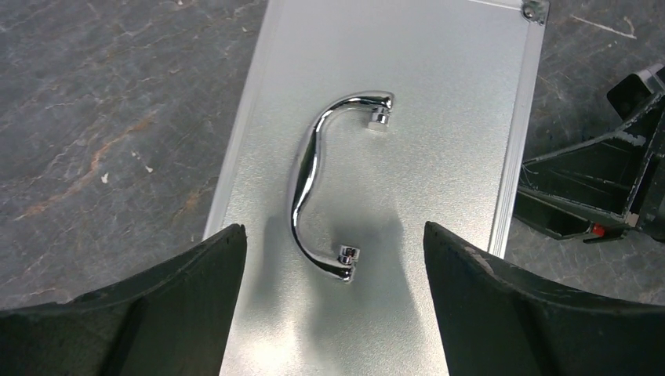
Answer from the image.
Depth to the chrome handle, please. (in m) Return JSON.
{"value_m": 0.181}
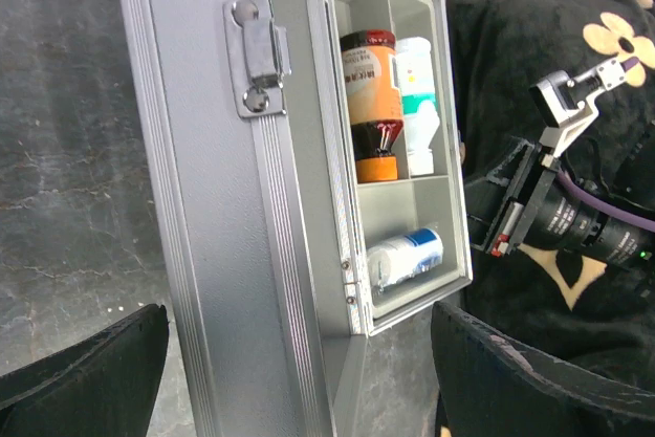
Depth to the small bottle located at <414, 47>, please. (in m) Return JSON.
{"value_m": 0.334}
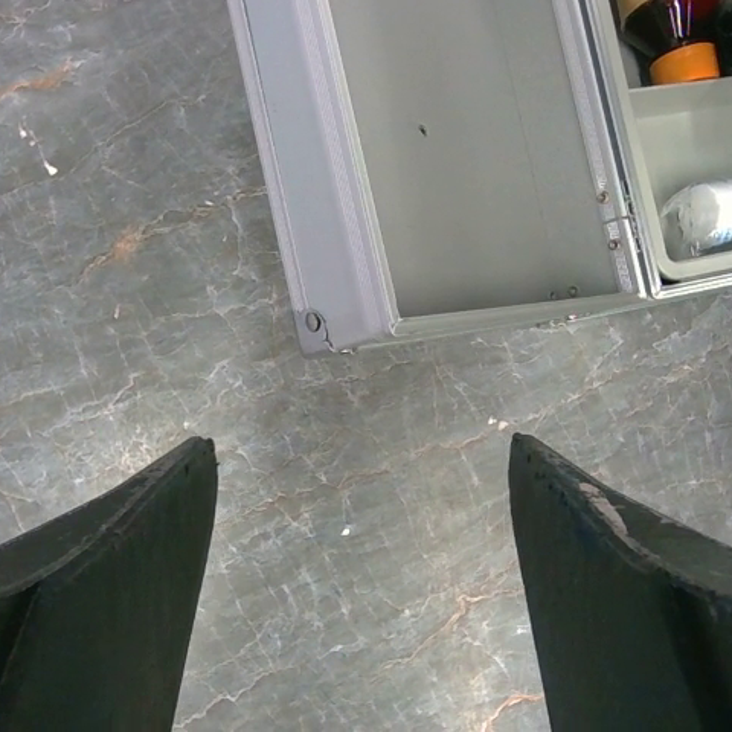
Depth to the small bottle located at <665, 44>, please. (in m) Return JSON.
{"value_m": 0.304}
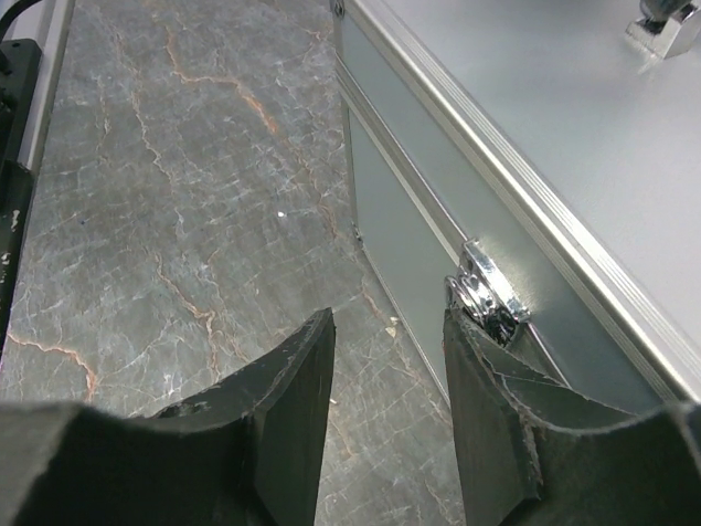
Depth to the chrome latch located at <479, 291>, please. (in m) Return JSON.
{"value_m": 0.145}
